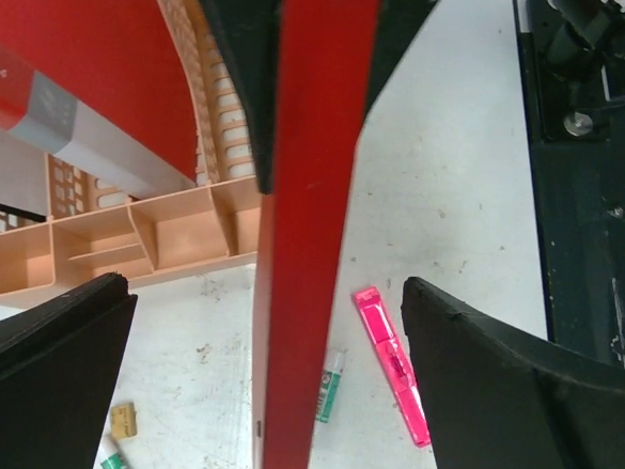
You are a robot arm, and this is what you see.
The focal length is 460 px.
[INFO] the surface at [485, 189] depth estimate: 523mm
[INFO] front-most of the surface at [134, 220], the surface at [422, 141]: the surface at [134, 220]
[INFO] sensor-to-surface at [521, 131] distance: 540mm
